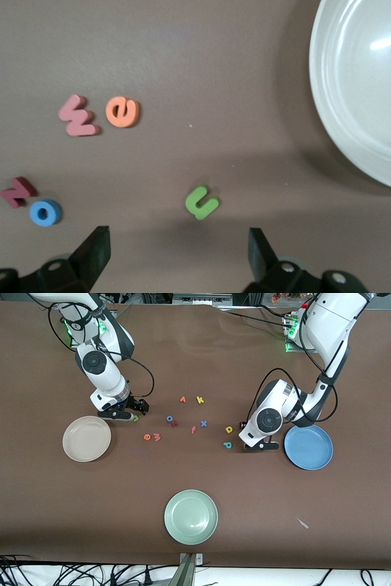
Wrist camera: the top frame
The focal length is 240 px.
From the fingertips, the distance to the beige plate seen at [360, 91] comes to 168 mm.
